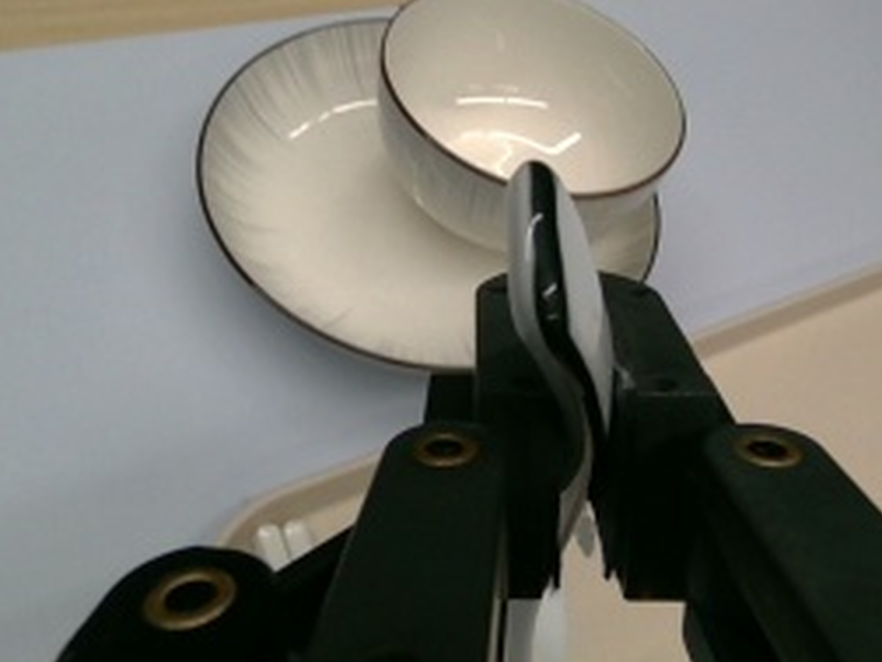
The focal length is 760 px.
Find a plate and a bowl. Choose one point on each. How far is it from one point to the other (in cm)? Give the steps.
Plate: at (344, 253), depth ≈ 30.0 cm
Bowl: at (523, 82), depth ≈ 32.3 cm
Offset across the image ≈ 10.3 cm
Depth offset = 32.3 - 30.0 = 2.3 cm
Straight-line distance = sqrt(offset across the image^2 + depth offset^2) = sqrt(10.3^2 + 2.3^2) = 10.6 cm
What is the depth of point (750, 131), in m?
0.409
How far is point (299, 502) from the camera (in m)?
0.241
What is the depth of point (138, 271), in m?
0.282
